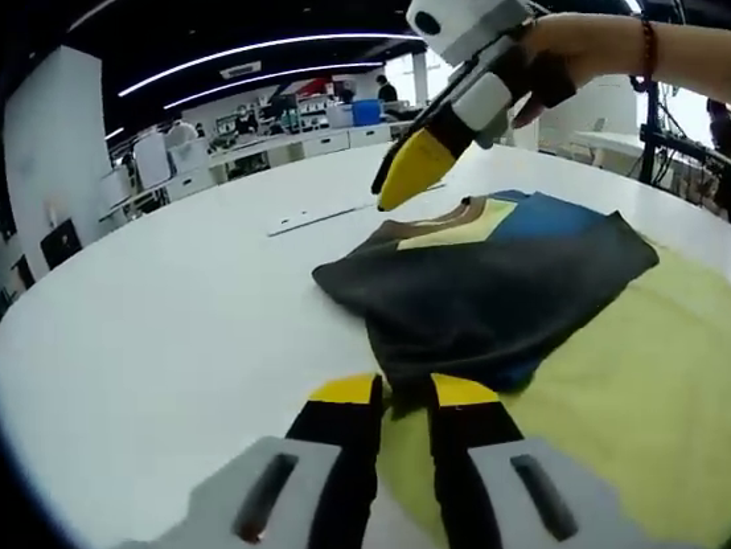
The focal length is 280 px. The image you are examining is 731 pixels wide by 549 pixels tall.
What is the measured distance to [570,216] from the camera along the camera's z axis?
0.251m

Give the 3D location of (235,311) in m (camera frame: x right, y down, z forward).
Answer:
(-0.117, 0.034, 0.232)

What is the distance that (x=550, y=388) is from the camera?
120 millimetres

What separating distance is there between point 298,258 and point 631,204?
1.659 feet

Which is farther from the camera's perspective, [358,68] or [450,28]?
[358,68]

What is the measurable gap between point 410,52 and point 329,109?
13.592 ft

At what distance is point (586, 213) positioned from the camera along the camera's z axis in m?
0.249

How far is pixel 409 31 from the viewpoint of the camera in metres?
3.750

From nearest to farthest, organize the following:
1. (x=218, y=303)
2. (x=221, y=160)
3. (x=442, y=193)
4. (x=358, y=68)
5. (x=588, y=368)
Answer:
1. (x=588, y=368)
2. (x=218, y=303)
3. (x=442, y=193)
4. (x=221, y=160)
5. (x=358, y=68)

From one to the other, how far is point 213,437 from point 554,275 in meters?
0.259

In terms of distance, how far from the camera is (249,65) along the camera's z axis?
4.045 metres

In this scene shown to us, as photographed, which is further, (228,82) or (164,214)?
(228,82)

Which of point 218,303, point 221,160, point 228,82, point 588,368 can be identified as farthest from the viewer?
point 228,82

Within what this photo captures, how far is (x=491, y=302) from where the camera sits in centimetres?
16.4

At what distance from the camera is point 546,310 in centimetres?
15.3

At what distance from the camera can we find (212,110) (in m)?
4.646

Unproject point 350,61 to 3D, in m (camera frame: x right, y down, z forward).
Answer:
(-0.500, -4.866, 5.083)

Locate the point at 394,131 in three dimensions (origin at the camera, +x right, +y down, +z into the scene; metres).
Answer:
(0.245, -1.329, 2.359)

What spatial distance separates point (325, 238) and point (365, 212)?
0.264ft

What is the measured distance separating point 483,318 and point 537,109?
0.150m

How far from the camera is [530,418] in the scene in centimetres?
11.0

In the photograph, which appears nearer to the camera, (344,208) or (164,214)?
(344,208)

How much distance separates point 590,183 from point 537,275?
15.64 inches
